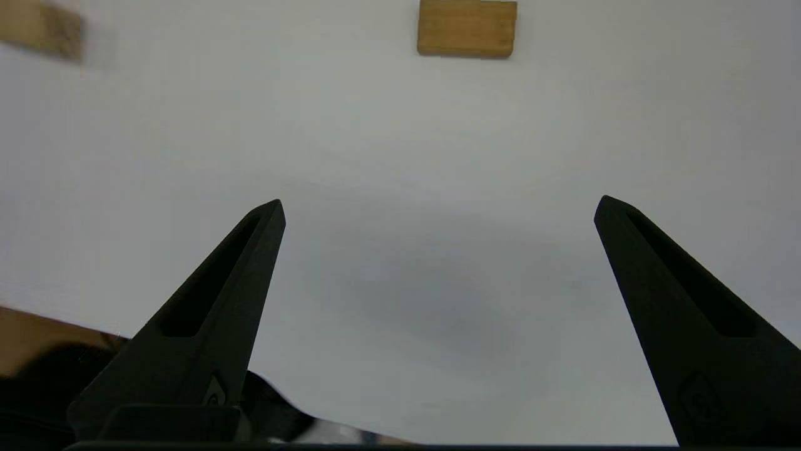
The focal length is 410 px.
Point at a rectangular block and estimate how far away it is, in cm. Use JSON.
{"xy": [465, 27], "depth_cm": 29.4}
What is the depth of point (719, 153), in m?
0.307
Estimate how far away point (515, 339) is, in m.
0.334
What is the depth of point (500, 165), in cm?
31.9
